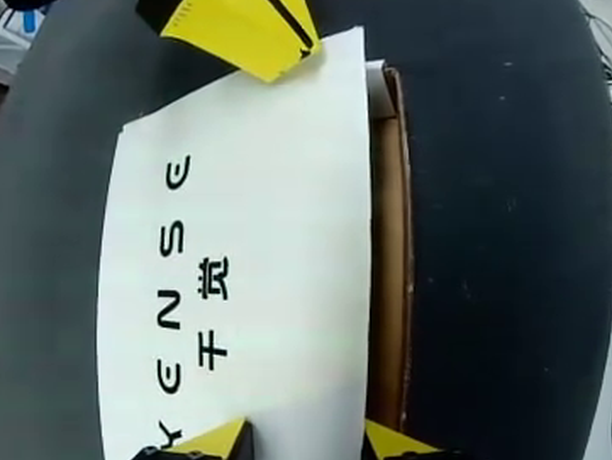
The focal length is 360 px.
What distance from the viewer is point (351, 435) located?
83mm

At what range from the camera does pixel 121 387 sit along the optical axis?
0.430 feet

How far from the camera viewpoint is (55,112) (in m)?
0.287

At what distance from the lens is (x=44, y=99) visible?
0.309m

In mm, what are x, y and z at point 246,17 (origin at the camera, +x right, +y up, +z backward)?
(-16, 60, -87)

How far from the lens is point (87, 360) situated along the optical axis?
0.659 feet

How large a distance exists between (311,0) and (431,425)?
24.5cm

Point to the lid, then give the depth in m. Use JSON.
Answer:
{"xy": [243, 265], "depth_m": 0.107}

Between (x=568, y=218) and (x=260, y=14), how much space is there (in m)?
0.141

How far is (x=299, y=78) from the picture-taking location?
0.129 m

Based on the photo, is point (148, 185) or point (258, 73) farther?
point (148, 185)

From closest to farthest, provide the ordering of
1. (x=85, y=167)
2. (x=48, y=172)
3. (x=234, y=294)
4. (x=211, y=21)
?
1. (x=211, y=21)
2. (x=234, y=294)
3. (x=85, y=167)
4. (x=48, y=172)

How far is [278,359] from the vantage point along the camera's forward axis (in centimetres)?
9.5

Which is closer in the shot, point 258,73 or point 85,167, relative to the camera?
point 258,73

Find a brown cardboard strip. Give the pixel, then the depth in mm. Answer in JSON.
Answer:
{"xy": [392, 235], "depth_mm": 145}

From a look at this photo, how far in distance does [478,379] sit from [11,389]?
402mm

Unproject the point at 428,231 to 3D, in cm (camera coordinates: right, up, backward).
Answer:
(5.1, 0.0, -14.6)

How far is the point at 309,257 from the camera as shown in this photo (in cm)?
9.7

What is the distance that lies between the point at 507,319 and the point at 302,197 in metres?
0.097
